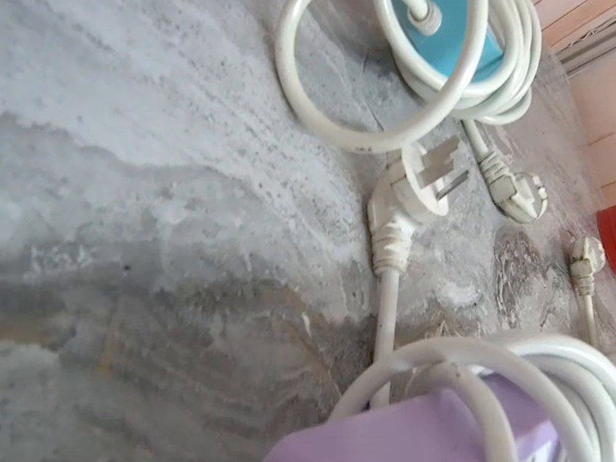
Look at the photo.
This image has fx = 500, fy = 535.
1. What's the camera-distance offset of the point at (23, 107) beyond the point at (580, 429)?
0.9 in.
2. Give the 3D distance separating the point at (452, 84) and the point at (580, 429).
4.5 in.
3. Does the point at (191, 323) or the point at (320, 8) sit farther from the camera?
The point at (320, 8).
